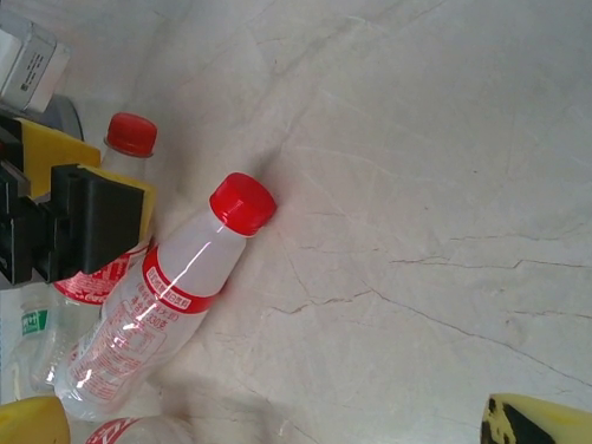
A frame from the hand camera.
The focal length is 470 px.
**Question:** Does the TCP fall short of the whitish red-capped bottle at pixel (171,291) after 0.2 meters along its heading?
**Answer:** No.

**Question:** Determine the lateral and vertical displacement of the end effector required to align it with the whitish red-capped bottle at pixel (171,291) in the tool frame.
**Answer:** 0.053 meters left, 0.061 meters down.

